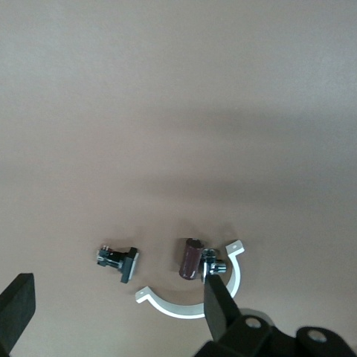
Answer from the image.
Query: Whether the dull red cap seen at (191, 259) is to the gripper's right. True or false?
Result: true
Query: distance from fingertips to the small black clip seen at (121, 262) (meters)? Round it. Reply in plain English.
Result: Distance is 0.31 m.
